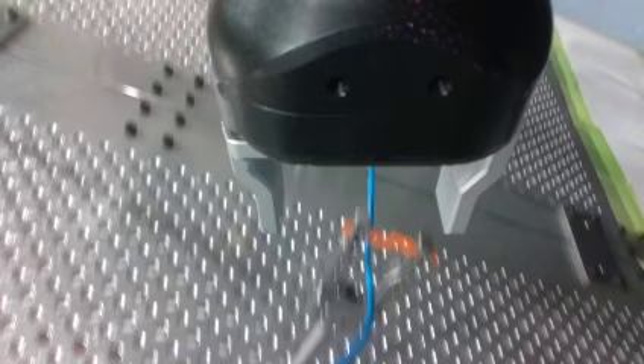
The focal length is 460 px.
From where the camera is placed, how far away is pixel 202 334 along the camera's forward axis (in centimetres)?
29.3

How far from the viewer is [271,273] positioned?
1.111 ft

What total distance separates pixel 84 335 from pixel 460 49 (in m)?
0.275

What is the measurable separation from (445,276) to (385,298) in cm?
6.8

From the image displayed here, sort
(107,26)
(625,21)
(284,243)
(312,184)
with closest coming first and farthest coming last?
(284,243) < (312,184) < (107,26) < (625,21)

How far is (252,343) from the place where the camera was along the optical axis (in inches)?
11.81

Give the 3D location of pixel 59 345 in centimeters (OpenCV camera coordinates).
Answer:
(-15.1, 8.4, 26.2)

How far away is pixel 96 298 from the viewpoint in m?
0.285

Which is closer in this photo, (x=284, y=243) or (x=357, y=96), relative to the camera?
(x=357, y=96)

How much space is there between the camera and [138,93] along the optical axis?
416 mm

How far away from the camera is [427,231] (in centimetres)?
42.7

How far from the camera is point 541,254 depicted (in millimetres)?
462

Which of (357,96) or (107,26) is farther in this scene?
(107,26)

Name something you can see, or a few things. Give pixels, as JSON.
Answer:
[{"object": "cable", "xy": [369, 251]}]

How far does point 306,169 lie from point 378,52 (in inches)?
13.95

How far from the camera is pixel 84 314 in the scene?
277 mm

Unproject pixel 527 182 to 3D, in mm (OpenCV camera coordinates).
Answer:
(233, -16, 539)

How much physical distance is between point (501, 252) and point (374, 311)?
16.5cm
